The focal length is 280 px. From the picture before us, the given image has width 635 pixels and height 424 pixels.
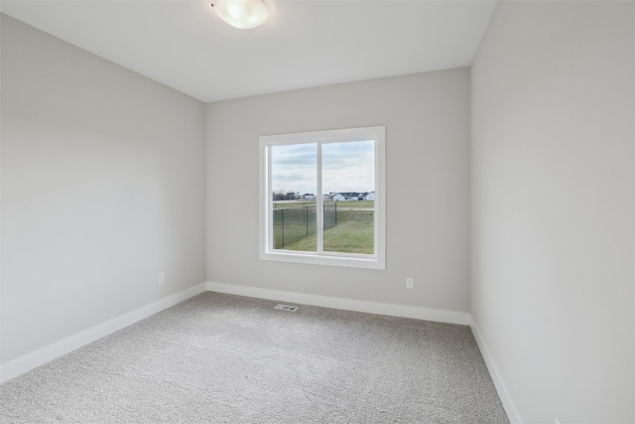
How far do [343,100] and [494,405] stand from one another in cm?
309

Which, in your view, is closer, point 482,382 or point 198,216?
point 482,382

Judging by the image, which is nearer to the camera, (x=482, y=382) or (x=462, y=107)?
(x=482, y=382)

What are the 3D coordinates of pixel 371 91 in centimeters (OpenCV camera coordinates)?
(62, -137, 320)

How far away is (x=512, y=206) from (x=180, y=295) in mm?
3715

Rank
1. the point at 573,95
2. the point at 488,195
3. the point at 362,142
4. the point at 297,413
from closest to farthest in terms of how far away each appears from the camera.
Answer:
1. the point at 573,95
2. the point at 297,413
3. the point at 488,195
4. the point at 362,142

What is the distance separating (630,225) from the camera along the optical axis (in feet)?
2.55

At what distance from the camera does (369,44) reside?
2.44m

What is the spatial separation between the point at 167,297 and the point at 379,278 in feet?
8.54

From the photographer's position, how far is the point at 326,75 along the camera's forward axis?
10.1 feet

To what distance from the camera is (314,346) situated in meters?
2.59

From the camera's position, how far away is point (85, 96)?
2.56m

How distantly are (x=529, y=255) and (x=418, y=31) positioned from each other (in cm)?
189

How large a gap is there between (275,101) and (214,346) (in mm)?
2878

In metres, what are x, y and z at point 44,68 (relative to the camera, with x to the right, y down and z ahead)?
(-2.21, -1.16, 2.26)

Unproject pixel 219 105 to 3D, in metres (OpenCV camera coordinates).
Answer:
(-1.37, -1.48, 3.92)

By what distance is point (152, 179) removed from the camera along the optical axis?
3242 millimetres

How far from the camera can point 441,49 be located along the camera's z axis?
2525 mm

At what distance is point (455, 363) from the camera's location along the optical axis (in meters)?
2.27

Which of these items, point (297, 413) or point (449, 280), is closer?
point (297, 413)

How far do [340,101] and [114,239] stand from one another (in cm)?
286

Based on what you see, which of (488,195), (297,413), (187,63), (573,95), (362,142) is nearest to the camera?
(573,95)

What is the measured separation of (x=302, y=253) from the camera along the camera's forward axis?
369 cm
